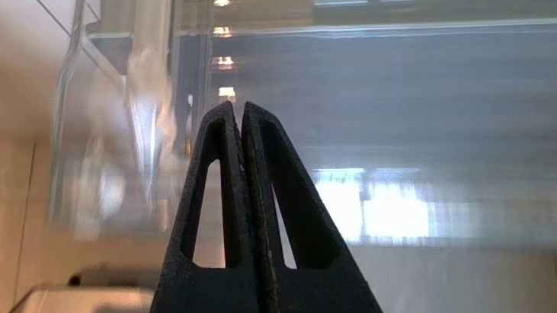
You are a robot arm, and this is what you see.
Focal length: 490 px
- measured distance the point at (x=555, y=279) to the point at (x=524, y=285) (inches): 2.5
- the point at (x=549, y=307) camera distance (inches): 43.9
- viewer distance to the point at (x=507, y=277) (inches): 44.3
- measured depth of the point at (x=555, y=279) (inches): 44.4
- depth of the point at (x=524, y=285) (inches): 44.2
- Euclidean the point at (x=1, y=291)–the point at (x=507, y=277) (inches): 45.8
